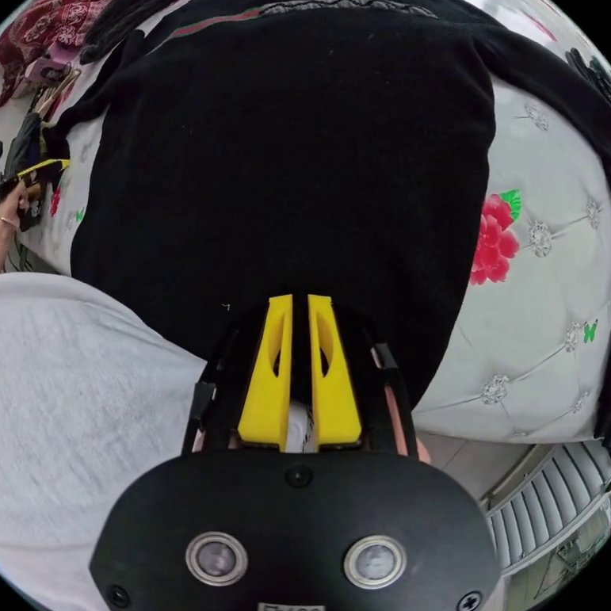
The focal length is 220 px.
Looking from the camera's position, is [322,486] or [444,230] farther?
[444,230]

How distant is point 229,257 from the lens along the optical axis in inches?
8.59

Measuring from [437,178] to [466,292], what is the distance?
108 millimetres

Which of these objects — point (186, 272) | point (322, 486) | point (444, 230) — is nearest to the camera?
point (322, 486)

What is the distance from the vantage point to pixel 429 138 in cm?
15.5

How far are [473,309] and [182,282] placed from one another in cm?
31.8

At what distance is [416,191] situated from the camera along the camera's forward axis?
170mm

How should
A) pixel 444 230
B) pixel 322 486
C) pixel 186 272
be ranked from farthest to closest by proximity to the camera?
pixel 186 272 > pixel 444 230 > pixel 322 486

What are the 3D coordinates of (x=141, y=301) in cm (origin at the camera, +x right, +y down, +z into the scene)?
(-22.8, -0.6, 25.9)

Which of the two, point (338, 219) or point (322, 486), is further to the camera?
point (338, 219)

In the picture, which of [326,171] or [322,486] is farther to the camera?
[326,171]

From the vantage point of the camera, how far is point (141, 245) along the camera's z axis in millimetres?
240

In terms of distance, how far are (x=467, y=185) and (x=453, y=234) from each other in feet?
0.167

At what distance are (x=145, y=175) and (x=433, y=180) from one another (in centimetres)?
33.6

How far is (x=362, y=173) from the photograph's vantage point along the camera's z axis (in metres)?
0.176

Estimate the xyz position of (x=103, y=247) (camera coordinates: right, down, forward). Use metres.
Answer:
(-0.319, -0.094, 0.256)

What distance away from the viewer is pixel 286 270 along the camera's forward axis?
0.682 ft

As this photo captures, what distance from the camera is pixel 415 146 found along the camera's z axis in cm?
16.0

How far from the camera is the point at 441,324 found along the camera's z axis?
0.608 feet

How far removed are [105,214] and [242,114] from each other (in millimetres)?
268

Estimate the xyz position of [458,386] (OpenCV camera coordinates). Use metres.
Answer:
(0.169, 0.087, 0.204)

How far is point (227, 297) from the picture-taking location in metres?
0.229

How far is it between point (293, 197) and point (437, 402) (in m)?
0.263
